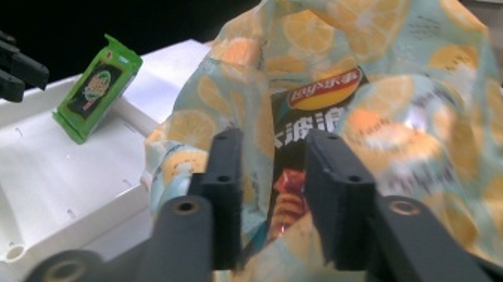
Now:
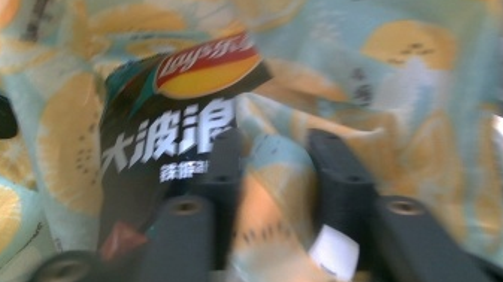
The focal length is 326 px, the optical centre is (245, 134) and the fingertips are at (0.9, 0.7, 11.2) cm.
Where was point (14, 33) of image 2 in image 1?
[254, 66]
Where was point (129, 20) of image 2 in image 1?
[277, 67]
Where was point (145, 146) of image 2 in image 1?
[293, 134]
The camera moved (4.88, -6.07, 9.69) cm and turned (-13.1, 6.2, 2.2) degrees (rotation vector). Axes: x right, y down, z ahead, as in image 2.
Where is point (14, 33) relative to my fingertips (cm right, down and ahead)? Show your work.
In image 1: (254, 66)
Lens distortion: small
Without the rotation = (254, 66) rotated by (13.1, -6.2, -2.2) degrees = (213, -17)
Parallax in x = 213 - 14 = 199 px
Pixels from centre = 213 - 245 = -32 px
Depth = (focal length * move right - pixels from centre * move ahead) / parallax = (326 * 4.88 - (-32) * 9.69) / 199 = (1590.88 - (-310.08)) / 199 = 1900.96 / 199 = 9.6 cm
Right of the camera = (x - centre x) * depth / focal length = (14 - 245) * 9.6 / 326 = -6.8 cm
Down from the camera = (y - centre y) * depth / focal length = (33 - 134) * 9.6 / 326 = -3.0 cm
From the fingertips = (right, down, depth) - fingertips = (-6.8, -3.0, 9.6) - (0.9, 0.7, 11.2) = (-7.7, -3.7, -1.6) cm
Would the fingertips close on that exact spot? no
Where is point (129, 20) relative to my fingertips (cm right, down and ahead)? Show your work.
In image 1: (277, 67)
Lens distortion: small
Without the rotation = (277, 67) rotated by (13.1, -6.2, -2.2) degrees = (238, -16)
Parallax in x = 238 - 129 = 109 px
Pixels from centre = 238 - 245 = -7 px
Depth = (focal length * move right - pixels from centre * move ahead) / parallax = (326 * 4.88 - (-7) * 9.69) / 109 = (1590.88 - (-67.83)) / 109 = 1658.71 / 109 = 15.2 cm
Right of the camera = (x - centre x) * depth / focal length = (129 - 245) * 15.2 / 326 = -5.4 cm
Down from the camera = (y - centre y) * depth / focal length = (20 - 134) * 15.2 / 326 = -5.3 cm
From the fingertips = (right, down, depth) - fingertips = (-5.4, -5.3, 15.2) - (0.9, 0.7, 11.2) = (-6.3, -6.0, 4.0) cm
Would the fingertips close on that exact spot? no
